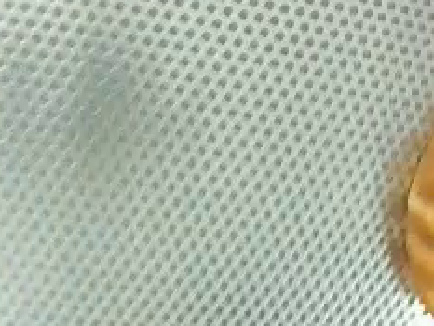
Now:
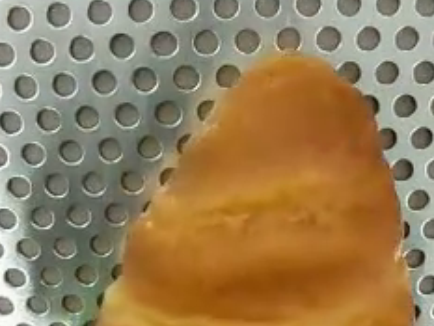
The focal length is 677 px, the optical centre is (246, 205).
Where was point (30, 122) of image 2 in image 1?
[428, 70]
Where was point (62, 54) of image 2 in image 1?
out of view
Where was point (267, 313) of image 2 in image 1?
out of view
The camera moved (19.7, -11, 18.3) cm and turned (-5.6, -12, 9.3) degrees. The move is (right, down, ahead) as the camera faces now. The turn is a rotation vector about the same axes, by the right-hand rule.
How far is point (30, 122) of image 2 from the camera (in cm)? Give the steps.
Same point in image 1: (428, 70)
Lens distortion: too large to triangulate
Estimated depth ≈ 13.3 cm
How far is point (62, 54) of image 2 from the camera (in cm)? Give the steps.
Same point in image 1: out of view, so can't triangulate
Estimated depth ≈ 12.9 cm
